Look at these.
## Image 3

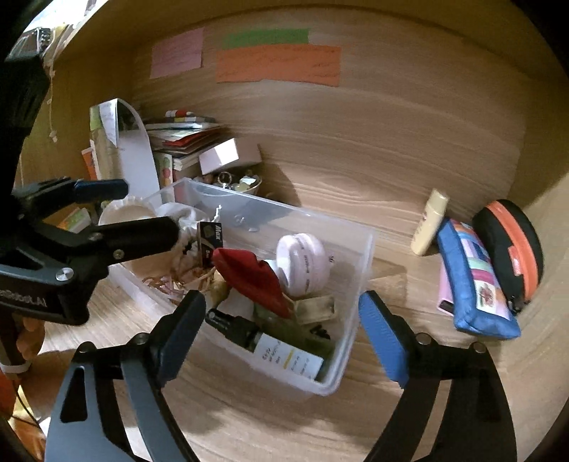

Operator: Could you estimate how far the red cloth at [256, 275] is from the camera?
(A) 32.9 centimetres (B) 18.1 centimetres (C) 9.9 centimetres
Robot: (B)
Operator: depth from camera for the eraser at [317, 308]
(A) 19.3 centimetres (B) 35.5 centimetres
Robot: (A)
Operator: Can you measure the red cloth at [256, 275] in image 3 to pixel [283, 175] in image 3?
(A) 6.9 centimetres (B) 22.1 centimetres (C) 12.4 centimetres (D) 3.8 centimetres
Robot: (B)
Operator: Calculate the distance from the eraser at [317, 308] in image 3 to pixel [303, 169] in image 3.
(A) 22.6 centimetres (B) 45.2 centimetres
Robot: (A)
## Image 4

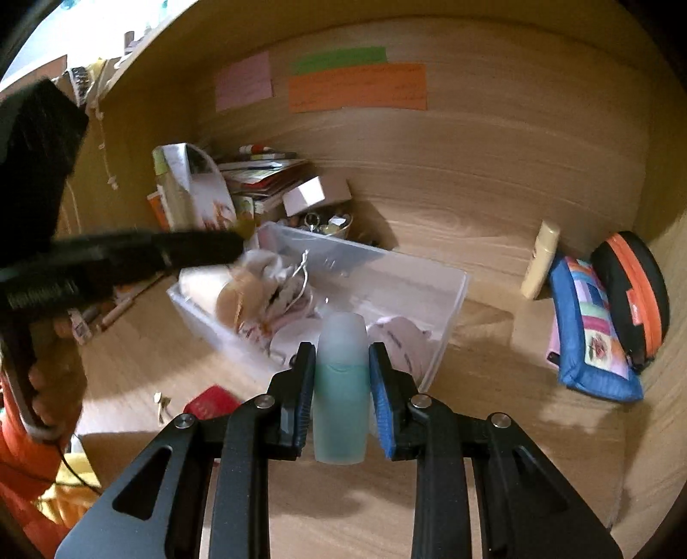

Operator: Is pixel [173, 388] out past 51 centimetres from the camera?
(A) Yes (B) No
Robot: (B)
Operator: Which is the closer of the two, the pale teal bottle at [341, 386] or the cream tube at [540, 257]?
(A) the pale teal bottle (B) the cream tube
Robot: (A)
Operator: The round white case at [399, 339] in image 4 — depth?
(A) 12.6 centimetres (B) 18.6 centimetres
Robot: (B)
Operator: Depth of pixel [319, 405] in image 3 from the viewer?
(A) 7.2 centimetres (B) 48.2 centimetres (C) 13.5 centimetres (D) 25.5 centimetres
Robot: (C)
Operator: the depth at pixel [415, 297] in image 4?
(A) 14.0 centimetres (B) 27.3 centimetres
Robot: (B)
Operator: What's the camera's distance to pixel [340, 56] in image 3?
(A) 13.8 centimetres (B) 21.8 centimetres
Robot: (B)
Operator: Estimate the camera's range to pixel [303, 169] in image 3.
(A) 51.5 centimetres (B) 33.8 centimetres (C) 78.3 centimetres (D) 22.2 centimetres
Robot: (B)
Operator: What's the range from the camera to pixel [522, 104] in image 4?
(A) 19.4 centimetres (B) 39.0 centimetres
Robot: (A)
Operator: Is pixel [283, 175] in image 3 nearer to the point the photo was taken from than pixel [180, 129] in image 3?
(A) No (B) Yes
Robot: (A)
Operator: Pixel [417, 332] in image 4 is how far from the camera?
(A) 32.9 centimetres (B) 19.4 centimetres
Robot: (B)
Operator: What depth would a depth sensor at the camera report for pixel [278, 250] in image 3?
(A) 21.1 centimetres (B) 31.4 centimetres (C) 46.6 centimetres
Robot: (A)
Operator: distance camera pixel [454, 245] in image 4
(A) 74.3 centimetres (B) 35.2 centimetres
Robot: (B)
